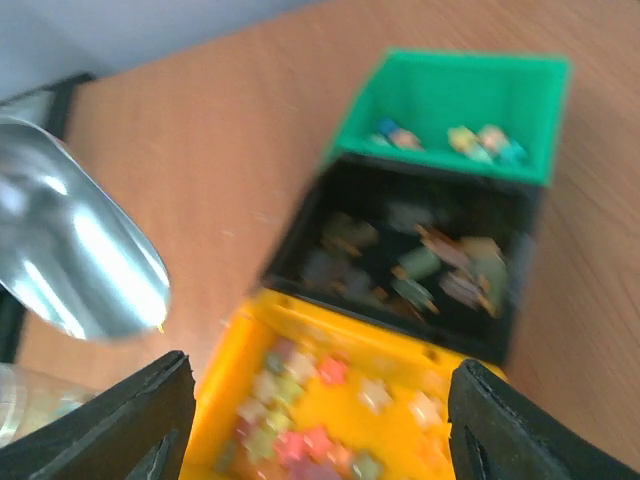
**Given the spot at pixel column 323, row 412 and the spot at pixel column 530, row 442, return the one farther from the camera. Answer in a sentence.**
Between the spot at pixel column 323, row 412 and the spot at pixel column 530, row 442, the greater distance from the camera belongs to the spot at pixel column 323, row 412.

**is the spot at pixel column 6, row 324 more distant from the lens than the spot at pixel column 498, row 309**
Yes.

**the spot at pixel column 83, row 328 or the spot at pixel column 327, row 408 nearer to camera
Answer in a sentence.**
Of the spot at pixel column 83, row 328 and the spot at pixel column 327, row 408, the camera is closer to the spot at pixel column 83, row 328.

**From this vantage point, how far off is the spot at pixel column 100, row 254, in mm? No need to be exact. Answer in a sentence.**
From where the picture was taken, the spot at pixel column 100, row 254 is about 180 mm away.

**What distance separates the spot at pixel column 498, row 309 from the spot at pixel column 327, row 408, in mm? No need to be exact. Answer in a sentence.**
Taking depth into account, the spot at pixel column 498, row 309 and the spot at pixel column 327, row 408 are 134 mm apart.

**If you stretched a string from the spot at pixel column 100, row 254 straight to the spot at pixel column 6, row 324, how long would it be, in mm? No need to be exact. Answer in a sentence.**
The distance separating the spot at pixel column 100, row 254 and the spot at pixel column 6, row 324 is roughly 303 mm.

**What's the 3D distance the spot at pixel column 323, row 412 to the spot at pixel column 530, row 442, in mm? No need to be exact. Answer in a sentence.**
The segment joining the spot at pixel column 323, row 412 and the spot at pixel column 530, row 442 has a length of 228 mm.

